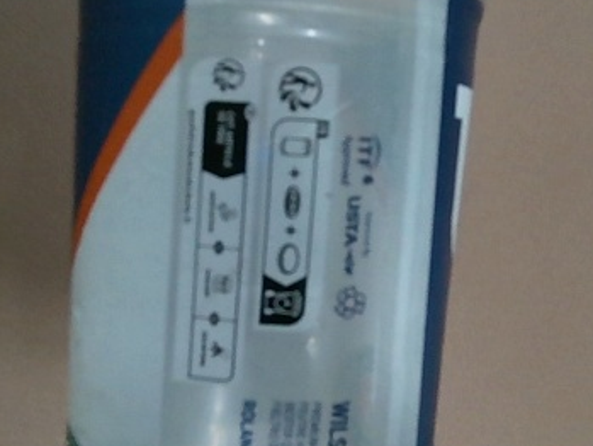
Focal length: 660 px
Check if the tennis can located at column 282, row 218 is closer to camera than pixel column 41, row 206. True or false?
true
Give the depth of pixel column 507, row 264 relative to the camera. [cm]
Estimated at 21.0 cm.
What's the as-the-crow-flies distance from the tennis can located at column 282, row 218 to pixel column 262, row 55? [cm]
I get 2.3 cm.
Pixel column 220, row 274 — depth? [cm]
Approximately 9.5 cm.
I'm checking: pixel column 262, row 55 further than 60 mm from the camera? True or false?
true
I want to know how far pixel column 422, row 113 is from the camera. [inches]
3.9 in from the camera.
